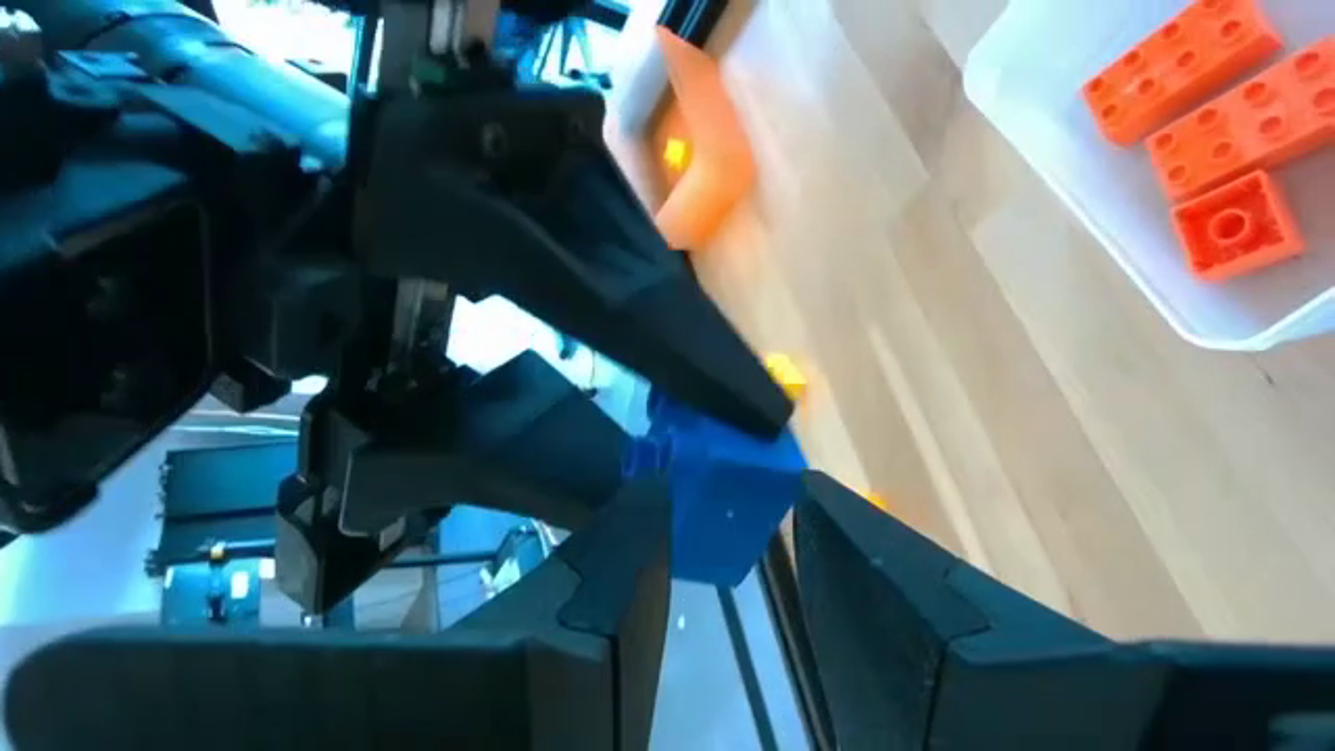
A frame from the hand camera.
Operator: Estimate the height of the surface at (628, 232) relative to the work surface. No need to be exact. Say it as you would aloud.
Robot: twenty-eight centimetres
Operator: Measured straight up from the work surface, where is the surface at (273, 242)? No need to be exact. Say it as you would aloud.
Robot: thirty-five centimetres
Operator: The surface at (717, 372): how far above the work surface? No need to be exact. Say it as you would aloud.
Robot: twenty-seven centimetres
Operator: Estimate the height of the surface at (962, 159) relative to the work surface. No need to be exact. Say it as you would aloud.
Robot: zero centimetres
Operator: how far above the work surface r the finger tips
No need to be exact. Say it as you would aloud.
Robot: twenty-eight centimetres
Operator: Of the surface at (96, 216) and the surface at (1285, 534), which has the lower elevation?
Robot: the surface at (1285, 534)
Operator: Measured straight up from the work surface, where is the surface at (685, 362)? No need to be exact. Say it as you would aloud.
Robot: twenty-eight centimetres
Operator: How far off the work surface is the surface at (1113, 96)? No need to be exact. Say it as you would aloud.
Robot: two centimetres
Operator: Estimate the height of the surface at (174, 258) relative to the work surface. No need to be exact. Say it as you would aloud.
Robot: thirty-six centimetres
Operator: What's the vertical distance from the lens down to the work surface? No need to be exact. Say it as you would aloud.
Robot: thirty-four centimetres
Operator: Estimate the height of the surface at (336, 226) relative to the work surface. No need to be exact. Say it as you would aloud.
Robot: thirty-four centimetres
